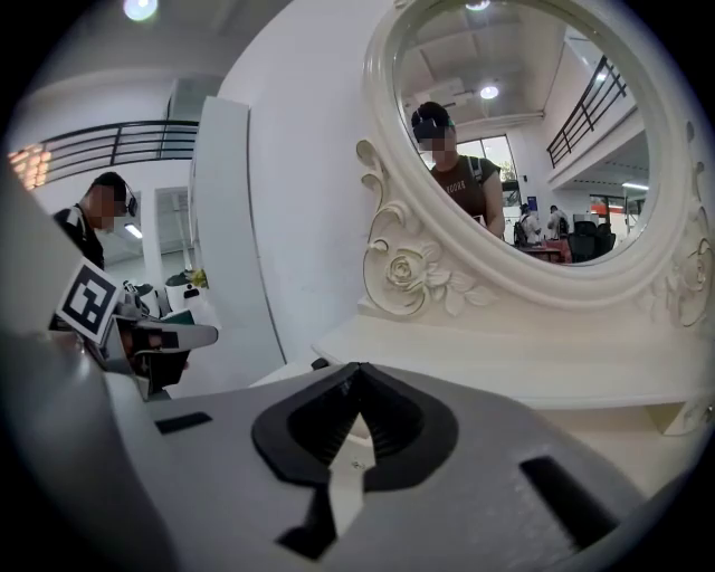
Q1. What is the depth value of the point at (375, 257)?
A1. 0.289 m

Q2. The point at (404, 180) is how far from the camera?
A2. 0.214 m

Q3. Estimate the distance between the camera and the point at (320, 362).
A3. 0.220 m

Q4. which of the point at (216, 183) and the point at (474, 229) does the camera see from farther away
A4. The point at (216, 183)

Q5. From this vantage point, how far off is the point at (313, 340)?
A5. 0.585 m

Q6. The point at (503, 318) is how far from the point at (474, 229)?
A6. 0.131 m

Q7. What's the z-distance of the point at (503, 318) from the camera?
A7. 0.188 m

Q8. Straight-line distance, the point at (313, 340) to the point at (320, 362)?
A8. 0.396 m

